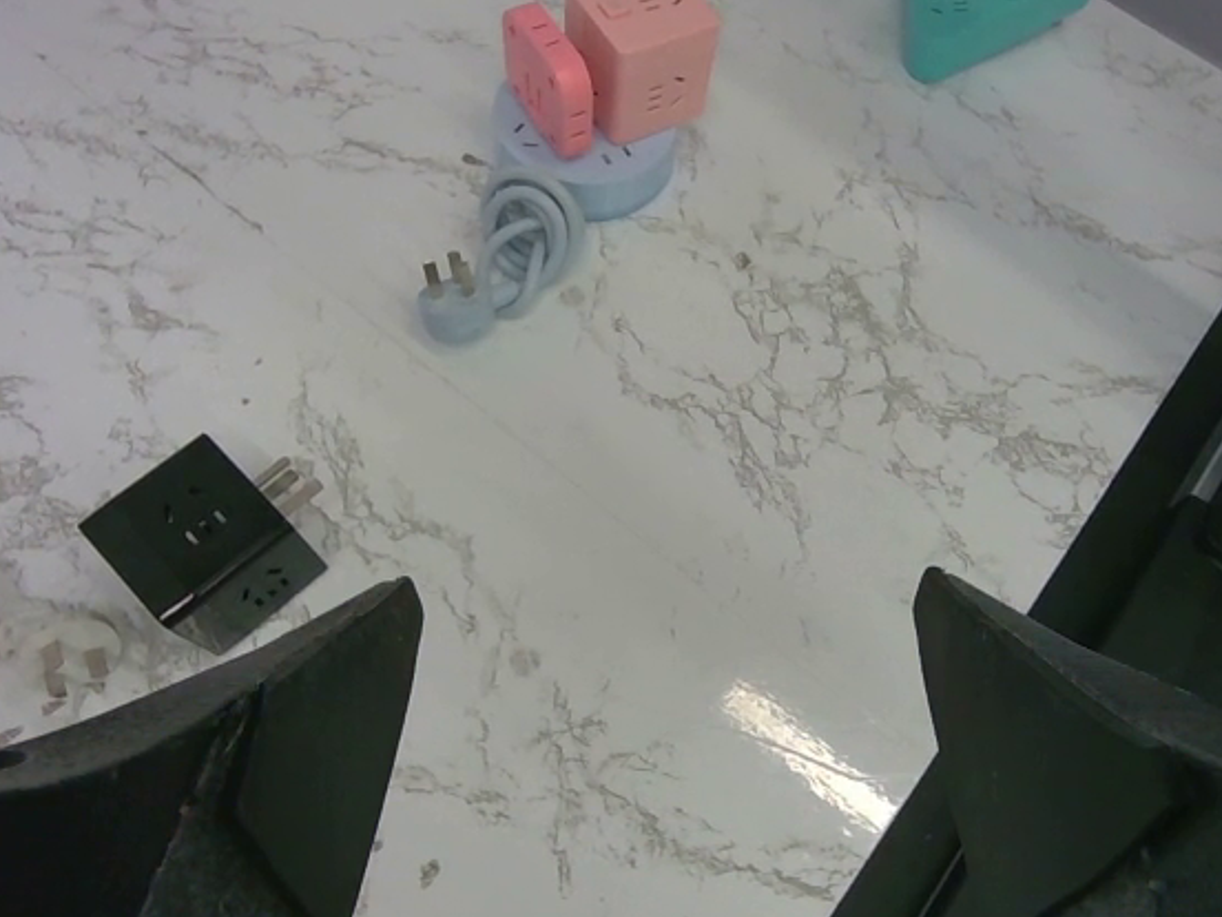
If the wrist camera rolled 180 degrees about its lens axis, on which side of the pink cube at (645, 27) would the black cube socket at (198, 537) appear, left or right?
=> right
Where, right or left, would the black cube socket at (198, 537) be in a left-right mirrored copy of the picture?
=> right
Suppose the image is a map with north at the bottom. Is the pink cube at (645, 27) north of the round blue socket at (614, 182)?
=> no
Trimming the picture strip by strip from its bottom, does the pink cube at (645, 27) survive longer than the round blue socket at (614, 182)?
=> yes
